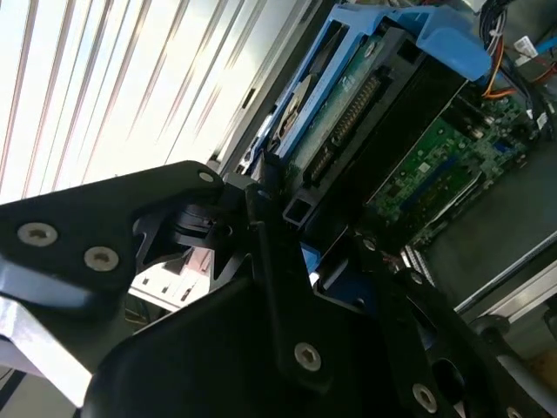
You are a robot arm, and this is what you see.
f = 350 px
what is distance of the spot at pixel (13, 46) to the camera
The photo places the spot at pixel (13, 46) at a depth of 0.445m.

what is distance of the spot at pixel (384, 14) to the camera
The photo places the spot at pixel (384, 14) at a depth of 0.117m.

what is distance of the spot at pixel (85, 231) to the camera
The photo places the spot at pixel (85, 231) at a depth of 0.074m.

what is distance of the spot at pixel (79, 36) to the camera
The photo places the spot at pixel (79, 36) at a depth of 0.436m.

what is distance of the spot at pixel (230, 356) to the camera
The photo places the spot at pixel (230, 356) at a depth of 0.067m.

